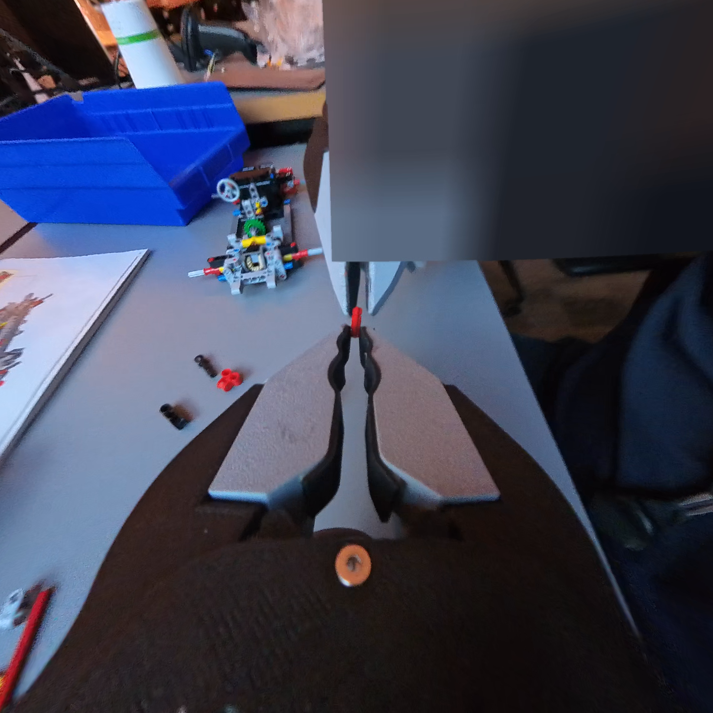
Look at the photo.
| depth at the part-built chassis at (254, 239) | 30 centimetres. |
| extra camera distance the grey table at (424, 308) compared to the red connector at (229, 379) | 4 centimetres. |
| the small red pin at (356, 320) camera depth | 14 centimetres. |
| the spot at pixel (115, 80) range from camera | 67 centimetres. |
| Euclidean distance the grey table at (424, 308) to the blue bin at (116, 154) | 36 centimetres. |
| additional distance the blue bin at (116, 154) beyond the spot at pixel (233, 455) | 24 centimetres. |
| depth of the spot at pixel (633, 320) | 23 centimetres. |
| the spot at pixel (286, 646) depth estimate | 4 centimetres. |
